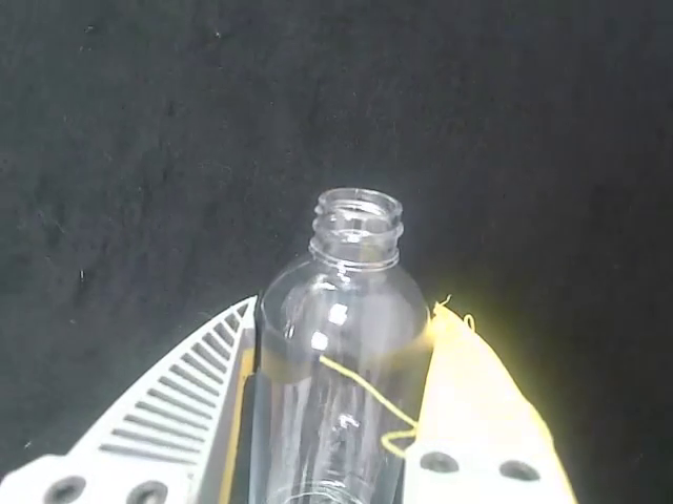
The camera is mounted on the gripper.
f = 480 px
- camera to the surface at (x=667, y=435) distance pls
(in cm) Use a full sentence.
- Seen from the camera, the surface at (x=667, y=435) lies at a depth of 18.7 cm.
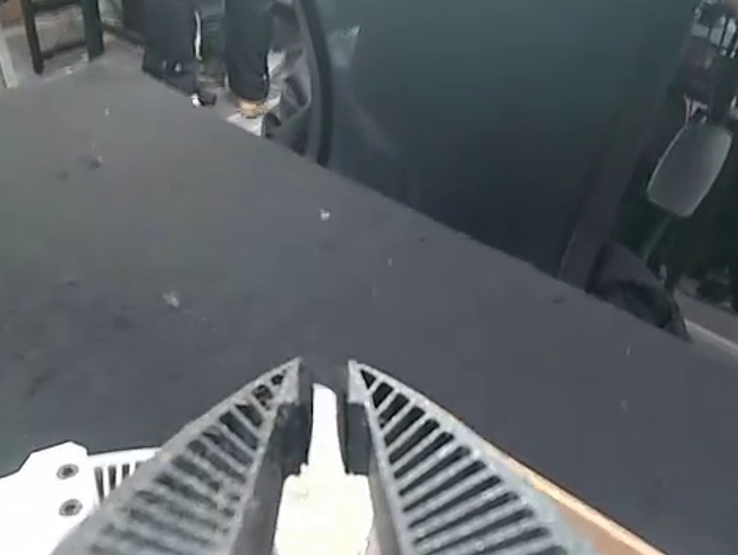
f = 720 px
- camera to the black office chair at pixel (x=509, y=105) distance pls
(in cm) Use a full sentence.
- Seen from the camera, the black office chair at pixel (x=509, y=105) lies at a depth of 75.7 cm.
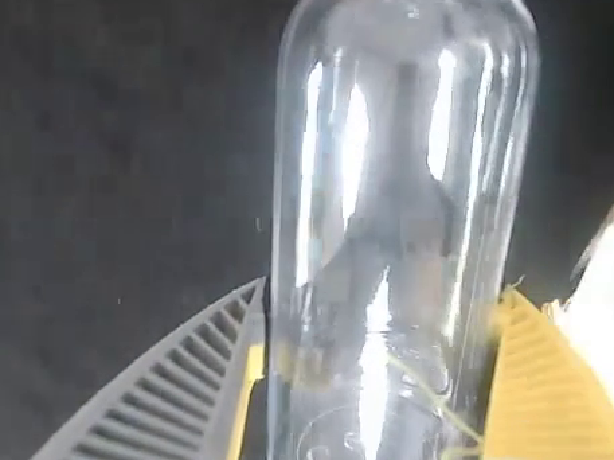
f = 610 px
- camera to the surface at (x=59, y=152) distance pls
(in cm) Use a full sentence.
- Seen from the camera, the surface at (x=59, y=152) lies at a depth of 22.7 cm.
